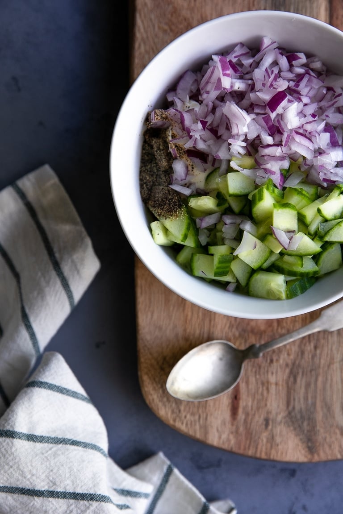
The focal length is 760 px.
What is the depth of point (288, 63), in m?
0.426
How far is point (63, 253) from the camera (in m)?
0.528
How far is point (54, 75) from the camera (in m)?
0.550
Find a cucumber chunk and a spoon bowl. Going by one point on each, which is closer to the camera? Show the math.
Cucumber chunk: at (296, 266), depth ≈ 41.7 cm
Spoon bowl: at (205, 371), depth ≈ 48.4 cm
Compare the depths: 41.7 < 48.4
Closer to the camera: cucumber chunk
